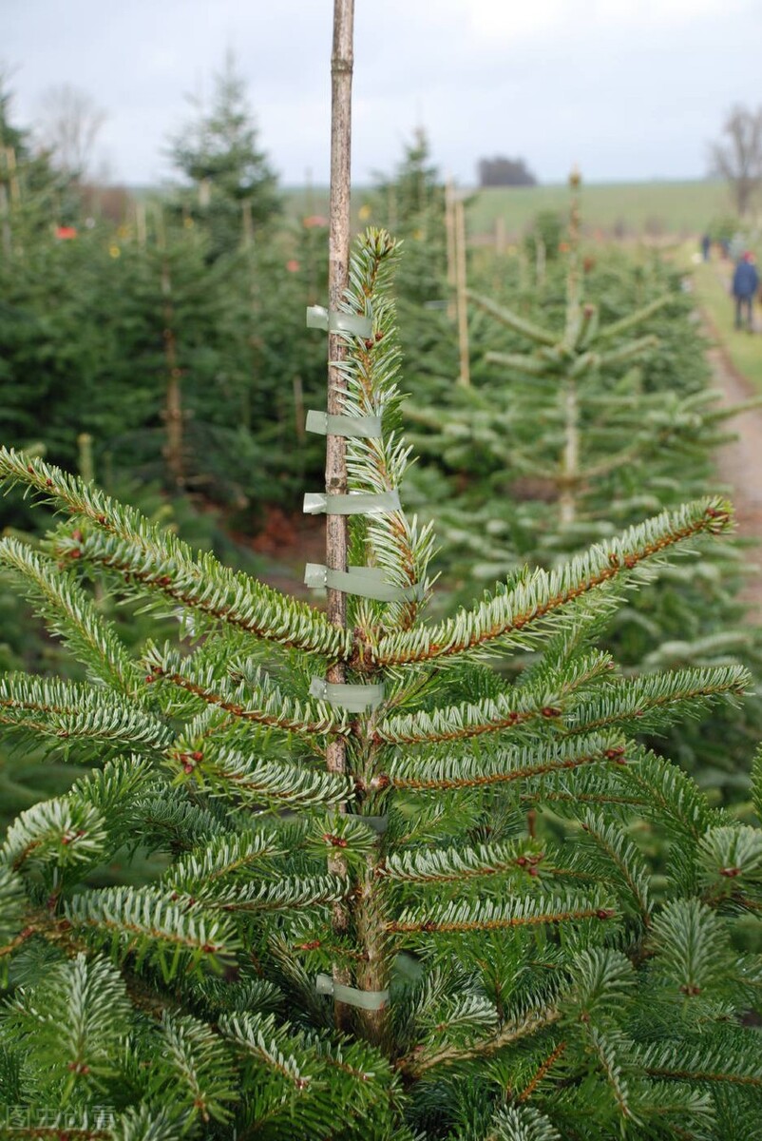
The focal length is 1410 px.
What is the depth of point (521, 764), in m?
1.07
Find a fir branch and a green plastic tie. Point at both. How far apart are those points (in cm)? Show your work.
Fir branch: pixel (550, 591), depth ~ 105.5 cm
Green plastic tie: pixel (360, 583), depth ~ 107.0 cm
Gap across the image ~ 14.2 cm
Depth gap = 107.0 - 105.5 = 1.5 cm
Straight-line distance = sqrt(gap across the image**2 + depth gap**2) = sqrt(14.2**2 + 1.5**2) = 14.3 cm
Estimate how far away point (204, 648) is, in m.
1.06
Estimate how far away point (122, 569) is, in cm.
103.5
